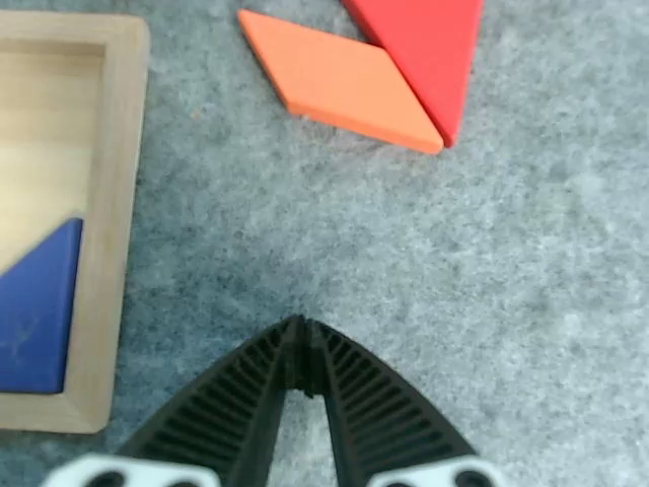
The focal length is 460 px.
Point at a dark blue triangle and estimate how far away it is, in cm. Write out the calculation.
Pixel: (35, 316)
Endpoints: (25, 393), (42, 241)
Apparent size = √((42 − 25)² + (393 − 241)²) = 153 px
Real size ≈ 4.1 cm
Depth = focal length × real size / apparent size = 460 × 4.1 / 153 = 12.3 cm
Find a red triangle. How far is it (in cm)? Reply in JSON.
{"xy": [426, 42], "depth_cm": 14.1}
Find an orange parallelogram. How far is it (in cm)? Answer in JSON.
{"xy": [345, 91], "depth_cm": 13.7}
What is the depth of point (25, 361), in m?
0.122
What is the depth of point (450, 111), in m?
0.138
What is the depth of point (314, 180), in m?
0.142
